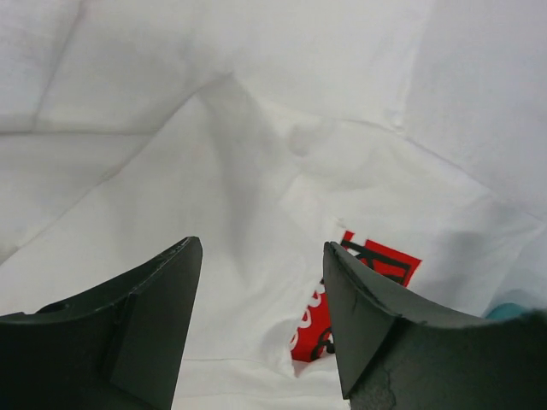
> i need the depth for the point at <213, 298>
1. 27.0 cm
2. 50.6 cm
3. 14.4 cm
1.
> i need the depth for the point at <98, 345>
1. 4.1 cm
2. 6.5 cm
2.
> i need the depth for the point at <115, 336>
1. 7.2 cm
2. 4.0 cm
1.
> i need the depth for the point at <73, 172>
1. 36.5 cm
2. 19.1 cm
2.
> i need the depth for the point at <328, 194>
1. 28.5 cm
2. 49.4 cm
1.
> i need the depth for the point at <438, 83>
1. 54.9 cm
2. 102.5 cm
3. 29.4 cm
3.
